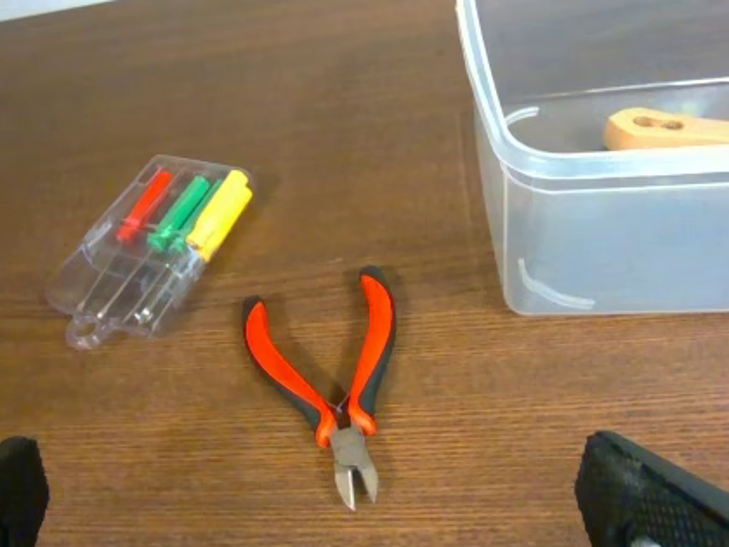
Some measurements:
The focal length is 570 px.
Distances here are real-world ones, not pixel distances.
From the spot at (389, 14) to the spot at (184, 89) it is 7 in.
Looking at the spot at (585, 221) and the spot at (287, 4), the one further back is the spot at (287, 4).
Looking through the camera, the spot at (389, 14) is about 18 in away.
